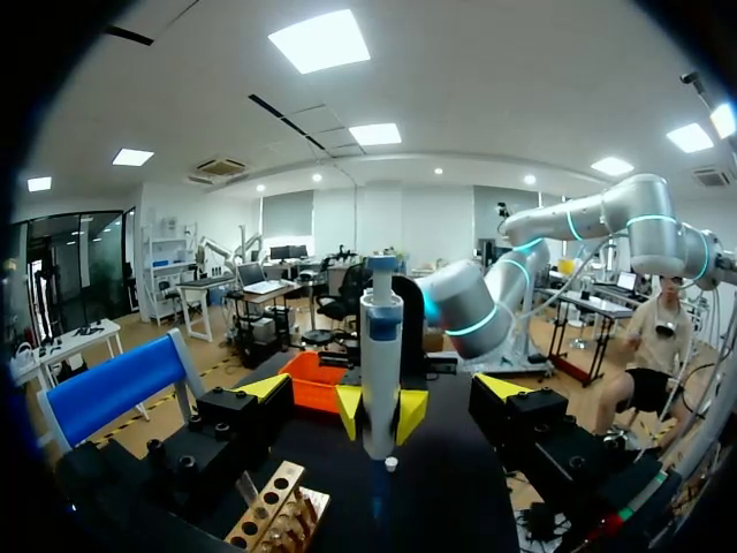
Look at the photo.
Tell me the distance from the viewpoint to the pipette at [380, 347]. I need it in centimetres. Return JSON.

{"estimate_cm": 13}

Along the viewing direction, how far away is the spot at [489, 120] in centimetres? Return JSON.

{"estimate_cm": 209}

Which has the larger depth value, the spot at [298, 346] or the spot at [382, 225]? Return JSON.

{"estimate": "spot at [382, 225]"}

What is the distance between the spot at [544, 176] and the pipette at [380, 347], measured point to point in centimetres? Return JSON.

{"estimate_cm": 483}

Need depth of the spot at [252, 353] from the camera. I need it in centimetres. Return JSON.

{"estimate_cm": 224}

Seen from the camera, which is farther off, the spot at [544, 176] or the spot at [250, 265]? Return JSON.

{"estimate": "spot at [544, 176]"}

How far into the scene is the spot at [213, 366], counting from the camera in centimetres? Return JSON.

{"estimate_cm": 198}

